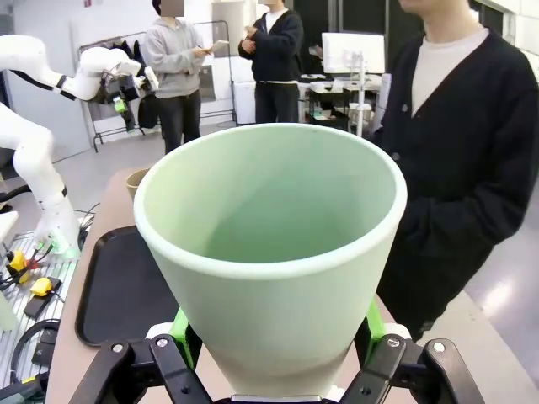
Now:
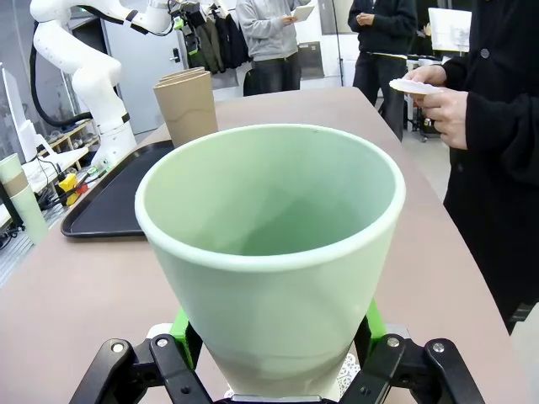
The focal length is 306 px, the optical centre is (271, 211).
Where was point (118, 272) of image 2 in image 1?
hidden
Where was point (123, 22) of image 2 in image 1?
[52, 88]
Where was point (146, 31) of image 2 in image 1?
[75, 98]
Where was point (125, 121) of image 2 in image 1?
[64, 196]
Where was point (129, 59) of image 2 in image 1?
[26, 91]
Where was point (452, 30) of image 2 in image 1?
[344, 53]
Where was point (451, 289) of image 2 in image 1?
hidden
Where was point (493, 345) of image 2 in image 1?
hidden
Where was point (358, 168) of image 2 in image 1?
moved
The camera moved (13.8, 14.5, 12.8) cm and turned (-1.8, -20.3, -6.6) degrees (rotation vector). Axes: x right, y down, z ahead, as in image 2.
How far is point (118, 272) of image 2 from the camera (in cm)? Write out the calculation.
Match in image 1: hidden, so can't triangulate
Depth ~ 31.4 cm
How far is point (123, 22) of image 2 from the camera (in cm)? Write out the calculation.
Match in image 1: (52, 88)
Lens distortion: too large to triangulate
Depth ~ 78.8 cm
